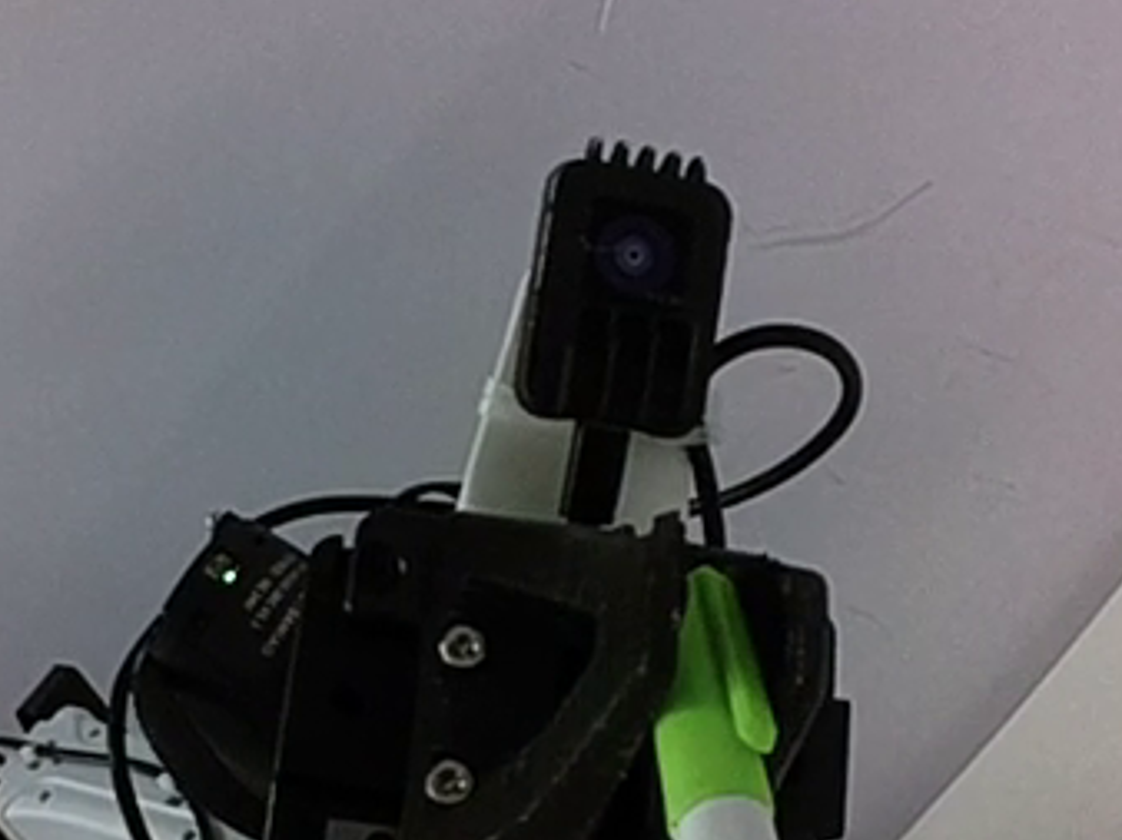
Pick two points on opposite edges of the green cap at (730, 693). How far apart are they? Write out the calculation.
Real span ≈ 1.1 cm
Opposite edges: (667, 701), (766, 689)
Span in pixels = √((766 - 667)² + (701 - 689)²) = 100 px
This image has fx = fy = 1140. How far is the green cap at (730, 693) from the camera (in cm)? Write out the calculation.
Depth = focal length · real span / span in pixels = 1140 · 1.1 / 100 = 12.5 cm
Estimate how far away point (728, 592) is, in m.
0.126
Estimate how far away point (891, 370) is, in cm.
62.3
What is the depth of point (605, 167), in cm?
20.2
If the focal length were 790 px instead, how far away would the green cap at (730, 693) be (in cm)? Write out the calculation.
Depth = focal length · real span / span in pixels = 790 · 1.1 / 100 = 8.7 cm
